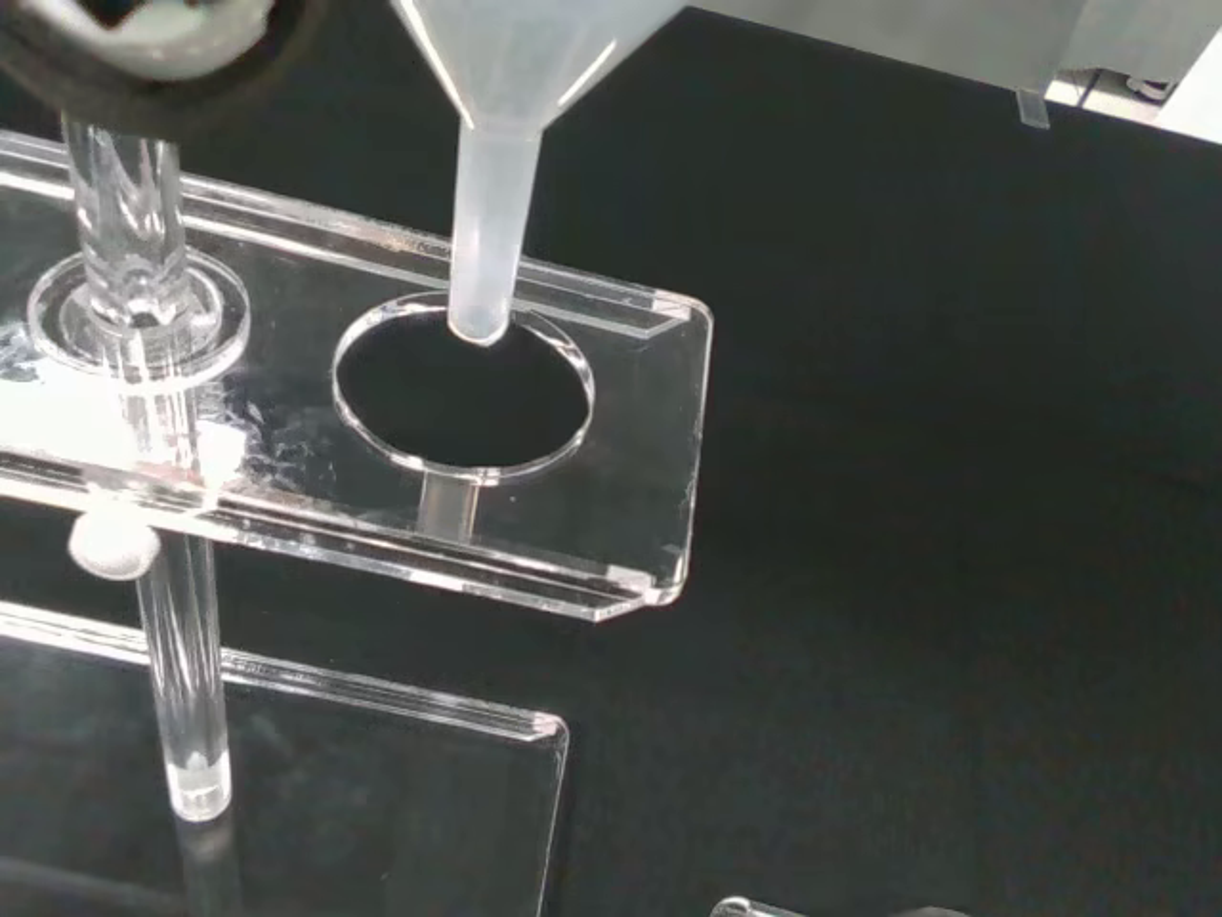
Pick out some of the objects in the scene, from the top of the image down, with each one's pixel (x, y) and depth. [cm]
1. clear glass tube: [126, 190]; 18.0 cm
2. clear acrylic rack: [598, 528]; 18.7 cm

